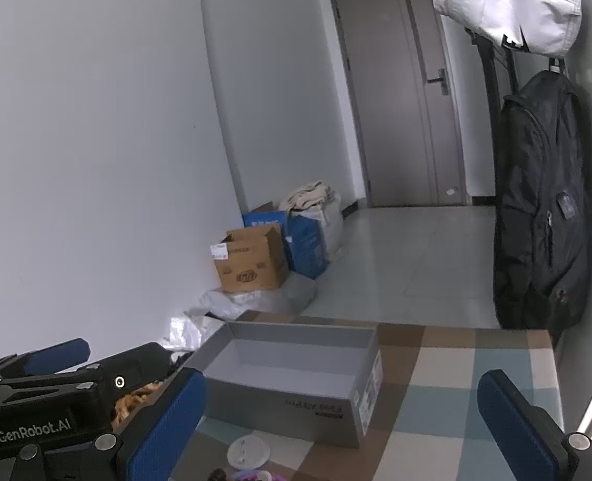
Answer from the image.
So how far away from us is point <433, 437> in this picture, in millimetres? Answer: Point <433, 437> is at a depth of 213mm.
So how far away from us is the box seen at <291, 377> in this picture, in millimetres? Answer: The box seen at <291, 377> is at a depth of 336mm.
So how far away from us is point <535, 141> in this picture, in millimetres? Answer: Point <535, 141> is at a depth of 336mm.
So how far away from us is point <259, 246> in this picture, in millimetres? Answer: Point <259, 246> is at a depth of 1248mm.
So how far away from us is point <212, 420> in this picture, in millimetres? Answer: Point <212, 420> is at a depth of 296mm.
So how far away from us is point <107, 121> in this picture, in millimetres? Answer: Point <107, 121> is at a depth of 960mm.
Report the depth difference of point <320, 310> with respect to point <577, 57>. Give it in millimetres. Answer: Behind point <577, 57>, at a greater camera distance, sits point <320, 310>, by 1005mm.
